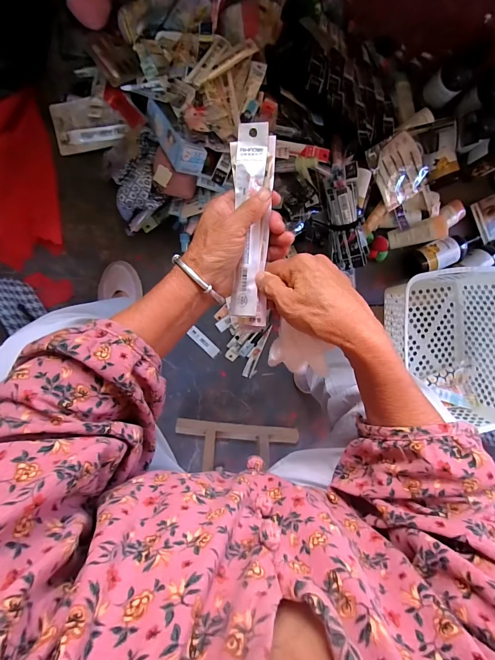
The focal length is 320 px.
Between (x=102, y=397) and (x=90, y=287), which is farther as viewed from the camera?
(x=90, y=287)

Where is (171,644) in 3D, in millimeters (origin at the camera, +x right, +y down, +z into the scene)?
(-33, 135, 137)

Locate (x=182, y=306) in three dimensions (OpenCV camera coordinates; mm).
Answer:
(-58, -21, 281)

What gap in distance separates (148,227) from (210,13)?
410 mm

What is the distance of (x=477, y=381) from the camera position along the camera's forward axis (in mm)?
636

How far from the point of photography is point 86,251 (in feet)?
2.387

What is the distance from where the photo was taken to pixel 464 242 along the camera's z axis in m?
0.734

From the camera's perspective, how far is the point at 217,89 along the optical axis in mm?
587

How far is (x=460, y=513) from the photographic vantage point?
0.816ft

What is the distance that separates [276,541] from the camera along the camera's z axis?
0.658 ft

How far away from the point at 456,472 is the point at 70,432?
0.290m

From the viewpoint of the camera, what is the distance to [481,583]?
0.196 meters

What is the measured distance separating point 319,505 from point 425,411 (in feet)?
0.387

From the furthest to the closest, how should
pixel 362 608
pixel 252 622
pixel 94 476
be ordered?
pixel 94 476 → pixel 362 608 → pixel 252 622

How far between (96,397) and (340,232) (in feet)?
1.932

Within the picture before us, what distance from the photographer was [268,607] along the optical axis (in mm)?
157

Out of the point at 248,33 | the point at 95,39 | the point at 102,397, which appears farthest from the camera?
the point at 95,39

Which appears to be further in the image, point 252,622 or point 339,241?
point 339,241

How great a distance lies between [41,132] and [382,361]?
0.850 meters

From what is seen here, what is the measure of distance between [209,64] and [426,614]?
76.5 cm

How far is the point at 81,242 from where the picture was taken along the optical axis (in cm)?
72.6

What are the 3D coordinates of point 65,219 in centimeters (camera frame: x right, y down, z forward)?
(-41.0, -24.9, 71.8)

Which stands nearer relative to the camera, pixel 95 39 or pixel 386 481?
pixel 386 481
